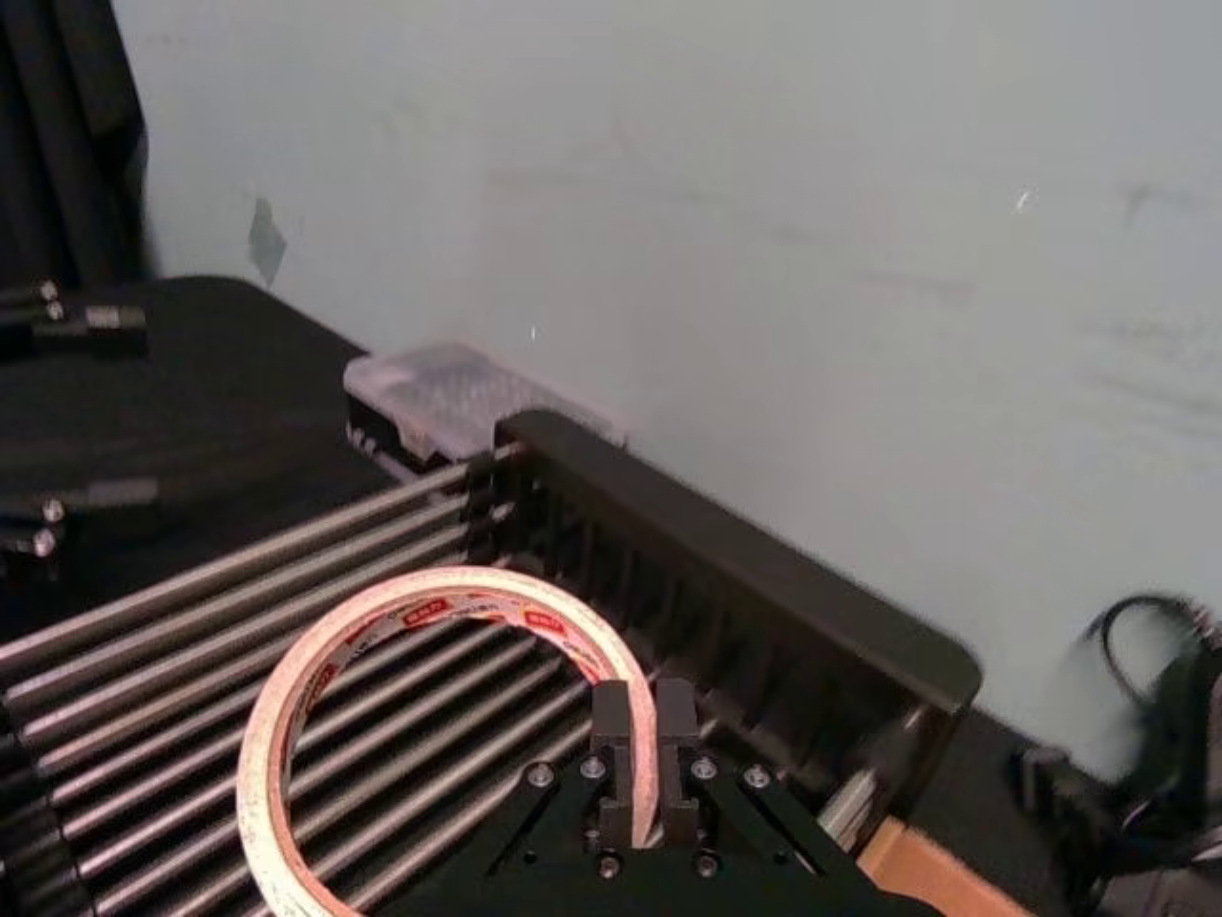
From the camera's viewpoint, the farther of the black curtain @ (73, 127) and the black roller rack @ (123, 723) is the black curtain.
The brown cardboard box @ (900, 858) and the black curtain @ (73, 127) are 930mm apart.
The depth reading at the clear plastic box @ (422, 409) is 419mm.
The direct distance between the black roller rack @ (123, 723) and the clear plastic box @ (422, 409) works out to 214mm.
